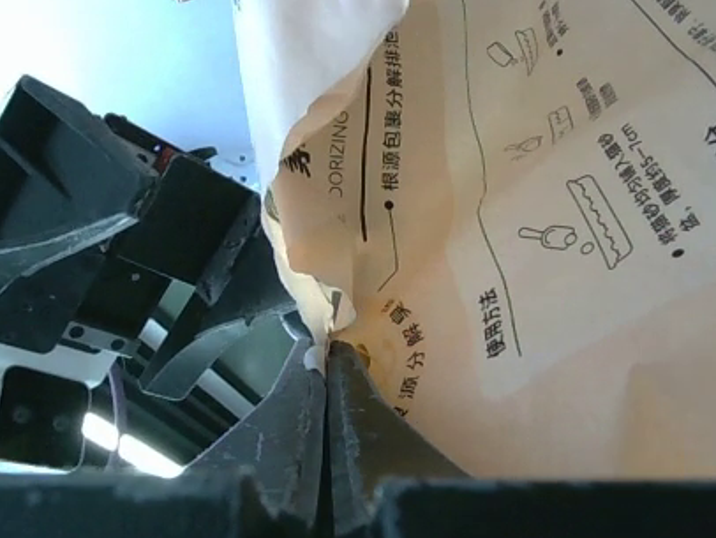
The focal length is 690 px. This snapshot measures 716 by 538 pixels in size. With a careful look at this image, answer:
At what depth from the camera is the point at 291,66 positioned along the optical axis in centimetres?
13.2

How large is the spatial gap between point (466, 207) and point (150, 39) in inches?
29.68

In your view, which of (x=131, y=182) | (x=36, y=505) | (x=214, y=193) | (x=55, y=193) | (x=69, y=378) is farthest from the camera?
(x=69, y=378)

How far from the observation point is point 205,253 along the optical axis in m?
0.30

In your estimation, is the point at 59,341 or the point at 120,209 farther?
the point at 59,341

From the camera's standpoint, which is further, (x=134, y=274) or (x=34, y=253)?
(x=134, y=274)

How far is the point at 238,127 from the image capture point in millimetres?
964

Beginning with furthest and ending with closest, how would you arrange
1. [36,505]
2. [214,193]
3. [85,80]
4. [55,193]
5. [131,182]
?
[85,80] > [214,193] > [55,193] > [131,182] > [36,505]

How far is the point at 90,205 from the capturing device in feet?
0.66

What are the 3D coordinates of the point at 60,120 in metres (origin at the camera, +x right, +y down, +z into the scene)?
(-0.098, -0.049, 0.224)

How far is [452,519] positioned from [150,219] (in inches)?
10.40

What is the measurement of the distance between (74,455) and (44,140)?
15.2 cm

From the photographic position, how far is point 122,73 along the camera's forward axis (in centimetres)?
85.8

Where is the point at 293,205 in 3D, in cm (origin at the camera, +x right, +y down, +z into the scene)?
(-1.4, -1.4, 15.1)

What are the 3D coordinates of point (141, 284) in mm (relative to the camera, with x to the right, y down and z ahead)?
(-97, 7, 306)

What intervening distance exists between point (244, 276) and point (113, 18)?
2.121 ft

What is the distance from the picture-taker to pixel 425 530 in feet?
0.11

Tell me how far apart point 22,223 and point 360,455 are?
0.19 metres

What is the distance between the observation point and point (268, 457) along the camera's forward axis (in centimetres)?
8.2

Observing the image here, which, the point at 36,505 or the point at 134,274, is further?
the point at 134,274

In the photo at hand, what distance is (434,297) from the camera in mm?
163

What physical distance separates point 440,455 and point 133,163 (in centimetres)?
14.3

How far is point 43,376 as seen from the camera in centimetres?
30.3
